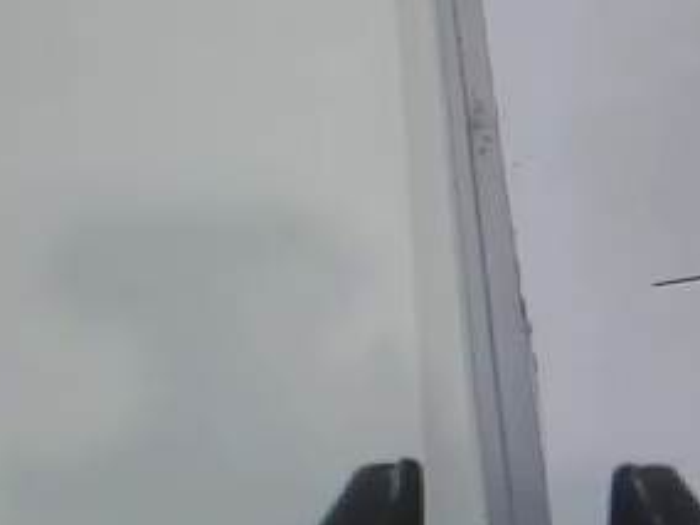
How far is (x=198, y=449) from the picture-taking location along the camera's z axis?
0.36 m

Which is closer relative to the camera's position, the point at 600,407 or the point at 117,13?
the point at 600,407

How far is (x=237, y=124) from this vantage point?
1.435ft

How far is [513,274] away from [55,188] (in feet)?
0.53

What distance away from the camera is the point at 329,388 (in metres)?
0.36

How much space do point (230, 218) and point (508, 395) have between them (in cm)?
11.6

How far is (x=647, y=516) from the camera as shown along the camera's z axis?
0.10m

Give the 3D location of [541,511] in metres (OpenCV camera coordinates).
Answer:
(0.052, 0.068, 0.331)

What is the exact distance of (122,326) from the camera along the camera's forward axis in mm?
388

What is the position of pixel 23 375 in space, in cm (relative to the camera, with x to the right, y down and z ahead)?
(-9.7, 3.4, 38.2)

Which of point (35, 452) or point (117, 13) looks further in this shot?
point (117, 13)

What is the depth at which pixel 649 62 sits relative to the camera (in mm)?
432

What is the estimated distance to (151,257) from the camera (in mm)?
404

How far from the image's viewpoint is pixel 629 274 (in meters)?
0.38

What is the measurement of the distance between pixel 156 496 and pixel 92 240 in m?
0.10

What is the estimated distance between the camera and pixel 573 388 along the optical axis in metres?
0.35

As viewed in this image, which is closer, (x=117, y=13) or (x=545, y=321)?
(x=545, y=321)

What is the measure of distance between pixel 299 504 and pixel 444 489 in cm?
4.1

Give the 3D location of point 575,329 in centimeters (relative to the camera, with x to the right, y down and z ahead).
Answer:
(6.9, 2.0, 36.5)

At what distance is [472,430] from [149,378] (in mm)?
99

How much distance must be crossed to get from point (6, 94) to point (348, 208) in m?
0.14
